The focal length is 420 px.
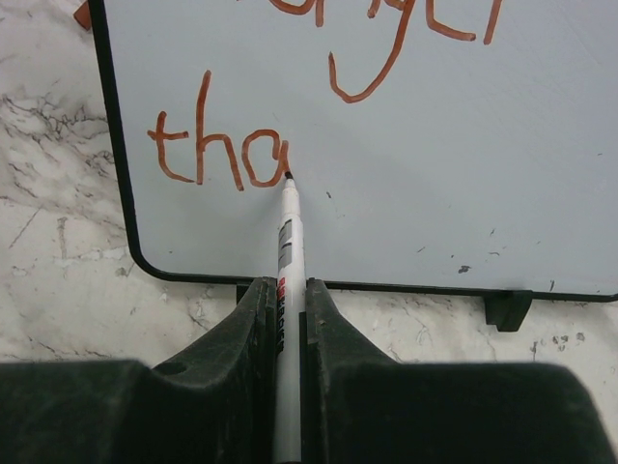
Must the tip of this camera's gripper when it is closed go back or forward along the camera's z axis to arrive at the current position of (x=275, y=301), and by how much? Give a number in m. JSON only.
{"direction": "back", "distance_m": 0.027}

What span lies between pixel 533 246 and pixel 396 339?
9.6cm

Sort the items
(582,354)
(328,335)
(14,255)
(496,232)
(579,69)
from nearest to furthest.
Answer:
(328,335)
(579,69)
(496,232)
(14,255)
(582,354)

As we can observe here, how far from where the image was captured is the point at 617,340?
0.913 ft

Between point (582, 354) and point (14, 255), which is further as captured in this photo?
point (582, 354)

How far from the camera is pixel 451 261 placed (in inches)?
9.09

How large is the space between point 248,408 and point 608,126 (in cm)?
20.4

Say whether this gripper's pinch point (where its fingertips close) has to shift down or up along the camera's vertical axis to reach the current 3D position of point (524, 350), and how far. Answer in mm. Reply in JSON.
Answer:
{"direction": "down", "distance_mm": 56}

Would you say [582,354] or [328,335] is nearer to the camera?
[328,335]

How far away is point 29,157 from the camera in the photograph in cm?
26.5

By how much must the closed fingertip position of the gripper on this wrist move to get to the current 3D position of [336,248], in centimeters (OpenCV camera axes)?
(2.0, -1.1, 7.4)

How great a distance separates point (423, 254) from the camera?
0.228m

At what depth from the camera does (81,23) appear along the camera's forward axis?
0.970ft

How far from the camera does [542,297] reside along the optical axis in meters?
0.250

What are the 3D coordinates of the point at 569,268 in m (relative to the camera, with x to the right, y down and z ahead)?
(0.149, 0.021, 0.238)

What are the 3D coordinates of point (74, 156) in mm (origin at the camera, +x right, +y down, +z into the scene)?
(-151, -49, 269)

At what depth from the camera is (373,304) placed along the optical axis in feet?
0.868

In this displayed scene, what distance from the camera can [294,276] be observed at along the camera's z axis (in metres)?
0.145

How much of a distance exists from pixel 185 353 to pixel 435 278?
18.2 cm

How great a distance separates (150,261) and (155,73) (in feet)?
0.323

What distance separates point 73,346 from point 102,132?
0.448 feet

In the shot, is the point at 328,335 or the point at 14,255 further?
the point at 14,255

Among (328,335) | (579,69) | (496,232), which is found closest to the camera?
(328,335)

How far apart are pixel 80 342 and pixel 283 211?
0.502 feet

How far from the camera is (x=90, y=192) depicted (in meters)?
0.264

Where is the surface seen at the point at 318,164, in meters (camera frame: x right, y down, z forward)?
(0.004, -0.031, 0.194)

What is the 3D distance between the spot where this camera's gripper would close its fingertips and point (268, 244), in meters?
0.074
